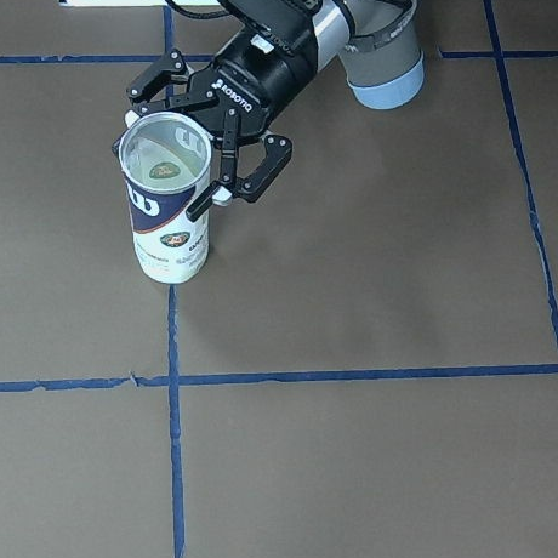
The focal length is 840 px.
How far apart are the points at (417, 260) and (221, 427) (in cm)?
28.1
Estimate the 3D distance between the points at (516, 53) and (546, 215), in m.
0.222
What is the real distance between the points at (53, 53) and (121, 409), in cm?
44.3
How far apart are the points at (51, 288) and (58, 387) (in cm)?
11.1
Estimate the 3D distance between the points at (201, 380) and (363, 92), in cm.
33.3
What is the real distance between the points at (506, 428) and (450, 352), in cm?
9.2
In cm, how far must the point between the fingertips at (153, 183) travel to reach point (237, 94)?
10.5
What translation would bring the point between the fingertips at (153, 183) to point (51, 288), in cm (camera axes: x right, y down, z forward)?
-12.1, 9.0, 16.1
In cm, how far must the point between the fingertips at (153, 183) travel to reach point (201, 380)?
22.2
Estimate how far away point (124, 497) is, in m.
0.784
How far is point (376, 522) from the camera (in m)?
0.786
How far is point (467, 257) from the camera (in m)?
0.906
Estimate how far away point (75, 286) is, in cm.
87.3
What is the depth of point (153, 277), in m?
0.874
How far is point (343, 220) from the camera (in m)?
0.919
